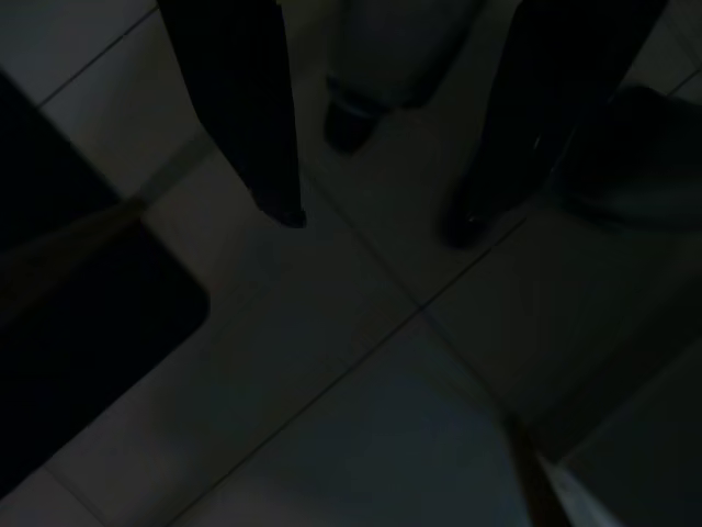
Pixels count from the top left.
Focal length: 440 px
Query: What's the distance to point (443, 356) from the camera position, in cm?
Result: 67.7 cm
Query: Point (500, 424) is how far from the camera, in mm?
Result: 694 mm
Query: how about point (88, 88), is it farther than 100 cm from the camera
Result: no
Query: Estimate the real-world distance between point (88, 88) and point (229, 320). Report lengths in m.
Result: 0.382 m
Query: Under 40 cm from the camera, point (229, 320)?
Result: no
